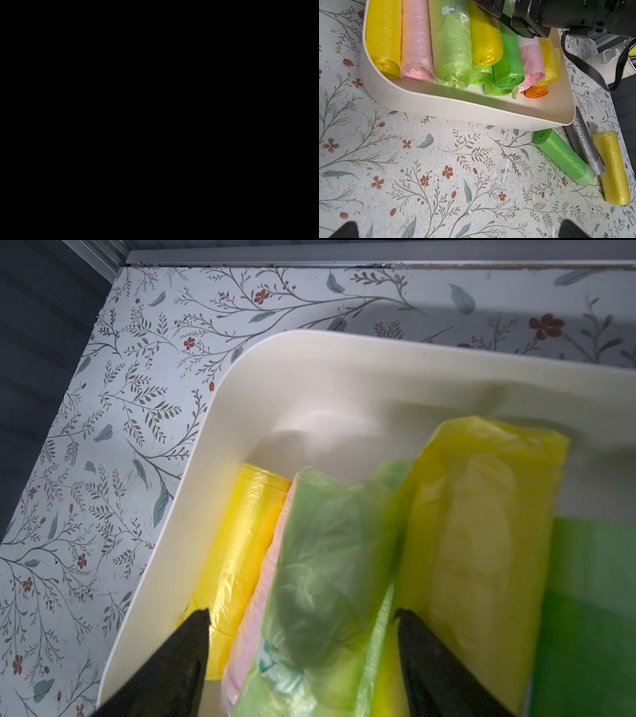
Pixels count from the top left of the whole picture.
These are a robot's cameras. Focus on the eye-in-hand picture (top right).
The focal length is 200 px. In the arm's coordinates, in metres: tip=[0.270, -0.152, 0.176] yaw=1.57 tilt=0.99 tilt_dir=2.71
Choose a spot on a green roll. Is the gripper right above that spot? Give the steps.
Green roll: pixel (563, 156)
Where the gripper would land: (377, 216)
Offset right in the image ~ 0.317 m
Offset up in the image ~ 0.088 m
Image right, in the arm's axes = (cos(yaw), sin(yaw)) = (cos(1.57), sin(1.57)) = (0.001, 1.000)
Image up, in the arm's axes = (-sin(yaw), cos(yaw)) = (-1.000, 0.001)
Move = offset right * image right + offset up * image up = 0.317 * (0.001, 1.000) + 0.088 * (-1.000, 0.001) = (-0.088, 0.317) m
Target = tip + move = (0.270, -0.152) + (-0.088, 0.317) = (0.182, 0.165) m
Length of the move = sqrt((-0.088)**2 + 0.317**2) = 0.329 m
Lined up (within 0.02 m)? 0.329 >= 0.02, so no
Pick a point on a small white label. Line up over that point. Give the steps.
Small white label: pixel (450, 10)
Where the gripper would land: (377, 216)
Offset right in the image ~ 0.032 m
Offset up in the image ~ 0.212 m
Image right, in the arm's axes = (cos(yaw), sin(yaw)) = (cos(1.57), sin(1.57)) = (0.001, 1.000)
Image up, in the arm's axes = (-sin(yaw), cos(yaw)) = (-1.000, 0.001)
Move = offset right * image right + offset up * image up = 0.032 * (0.001, 1.000) + 0.212 * (-1.000, 0.001) = (-0.212, 0.032) m
Target = tip + move = (0.270, -0.152) + (-0.212, 0.032) = (0.058, -0.120) m
Length of the move = sqrt((-0.212)**2 + 0.032**2) = 0.214 m
Lined up before the move (within 0.02 m)? 0.214 >= 0.02, so no
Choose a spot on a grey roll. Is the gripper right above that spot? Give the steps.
Grey roll: pixel (584, 145)
Where the gripper would land: (377, 216)
Offset right in the image ~ 0.403 m
Offset up in the image ~ 0.119 m
Image right, in the arm's axes = (cos(yaw), sin(yaw)) = (cos(1.57), sin(1.57)) = (0.001, 1.000)
Image up, in the arm's axes = (-sin(yaw), cos(yaw)) = (-1.000, 0.001)
Move = offset right * image right + offset up * image up = 0.403 * (0.001, 1.000) + 0.119 * (-1.000, 0.001) = (-0.119, 0.403) m
Target = tip + move = (0.270, -0.152) + (-0.119, 0.403) = (0.151, 0.251) m
Length of the move = sqrt((-0.119)**2 + 0.403**2) = 0.420 m
Lined up (within 0.02 m)? 0.420 >= 0.02, so no
